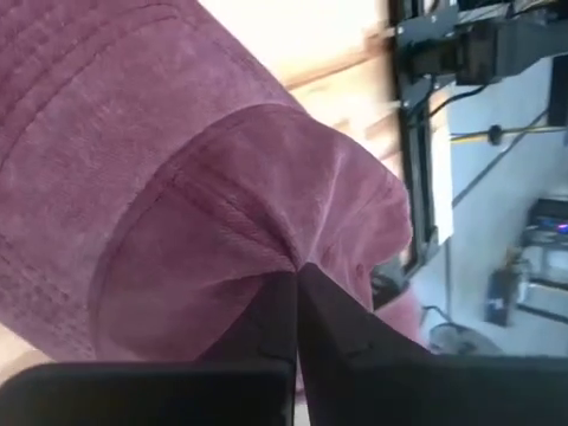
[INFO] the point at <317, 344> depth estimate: 3 in
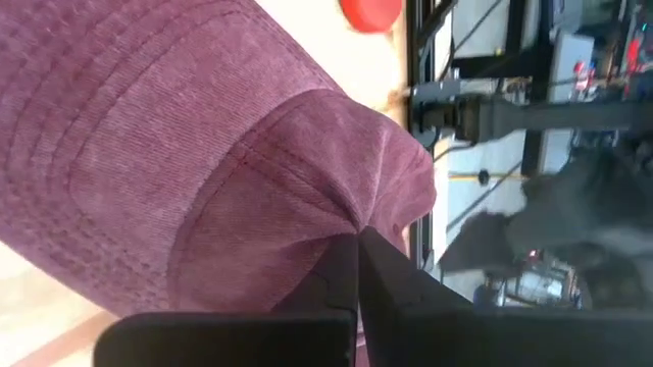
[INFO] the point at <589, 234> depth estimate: 7 in
